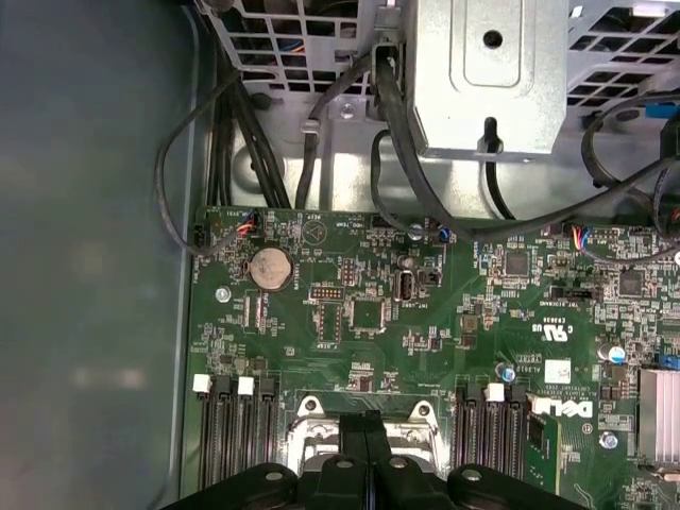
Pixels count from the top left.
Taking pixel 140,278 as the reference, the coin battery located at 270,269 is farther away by 4.2 cm.
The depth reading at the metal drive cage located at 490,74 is 13.1 cm.
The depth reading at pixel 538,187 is 22.6 cm.
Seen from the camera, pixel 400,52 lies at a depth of 15.0 cm.
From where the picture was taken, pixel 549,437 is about 18.1 cm away.
